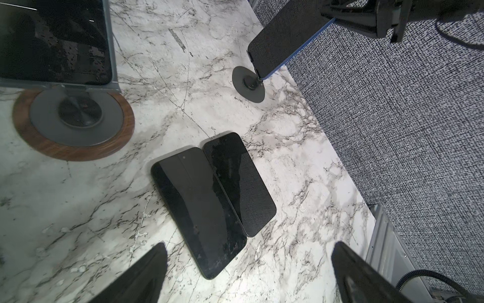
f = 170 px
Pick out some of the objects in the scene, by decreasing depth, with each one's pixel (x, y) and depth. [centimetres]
- black smartphone: [236, 172], 26.3 cm
- black smartphone: [298, 22], 26.1 cm
- black smartphone: [211, 229], 21.4 cm

